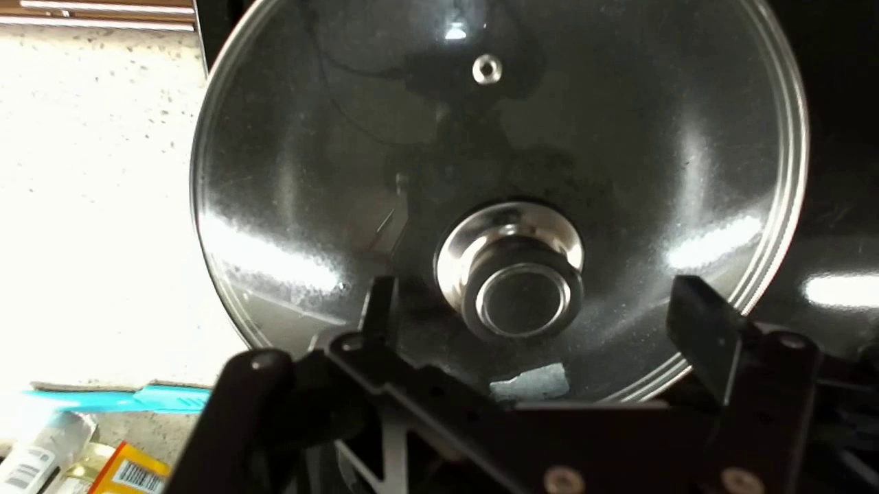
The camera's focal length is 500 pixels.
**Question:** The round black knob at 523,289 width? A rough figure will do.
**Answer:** 4cm

